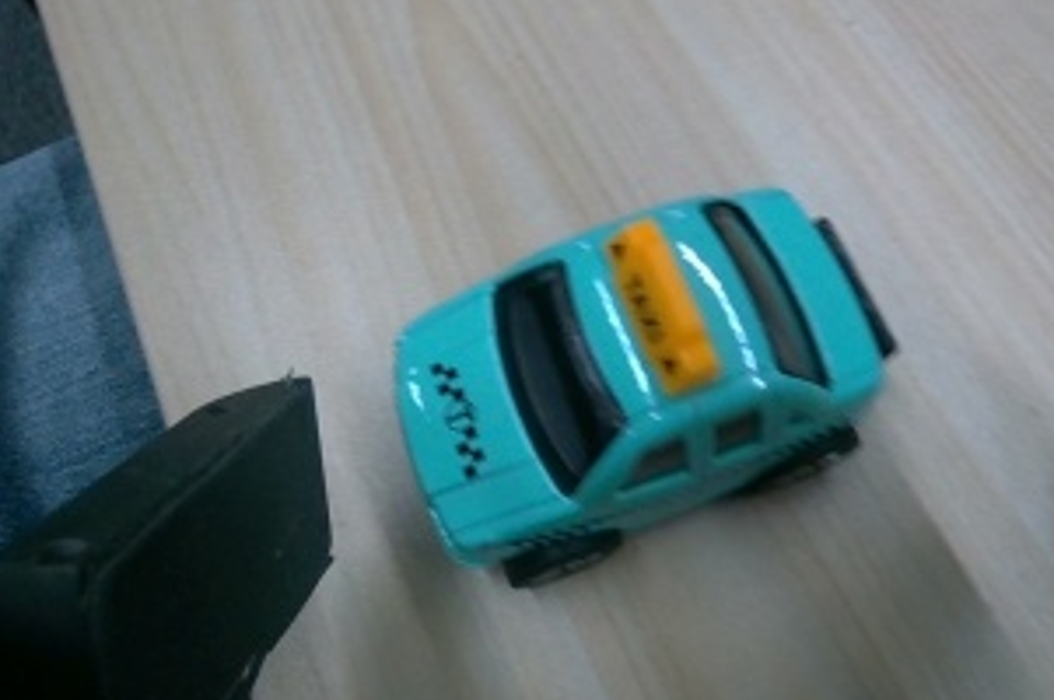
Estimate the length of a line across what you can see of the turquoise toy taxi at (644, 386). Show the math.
True size ≈ 3.9 cm
Endpoints: (579, 235), (695, 505)
Size in pixels = √((695 − 579)² + (505 − 235)²) = 294 px
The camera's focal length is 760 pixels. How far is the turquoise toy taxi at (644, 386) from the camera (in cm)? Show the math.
Distance = focal length × true size ÷ size in pixels = 760 × 3.9 ÷ 294 = 10.1 cm
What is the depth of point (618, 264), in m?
0.097
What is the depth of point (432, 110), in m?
0.142
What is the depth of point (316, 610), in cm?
11.0
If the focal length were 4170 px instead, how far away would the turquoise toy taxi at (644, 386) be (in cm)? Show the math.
Distance = focal length × true size ÷ size in pixels = 4170 × 3.9 ÷ 294 = 55.3 cm
